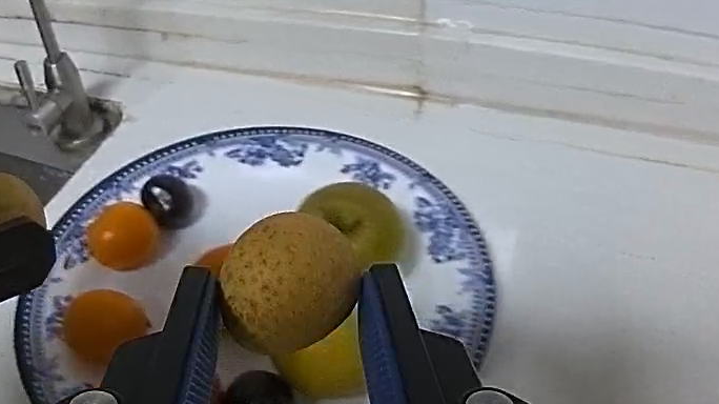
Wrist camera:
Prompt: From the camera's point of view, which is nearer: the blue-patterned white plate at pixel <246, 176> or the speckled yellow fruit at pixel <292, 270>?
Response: the speckled yellow fruit

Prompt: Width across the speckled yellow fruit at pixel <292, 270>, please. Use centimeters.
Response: 2.7cm

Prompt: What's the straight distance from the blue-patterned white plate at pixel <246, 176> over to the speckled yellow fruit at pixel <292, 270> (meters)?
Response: 0.243m

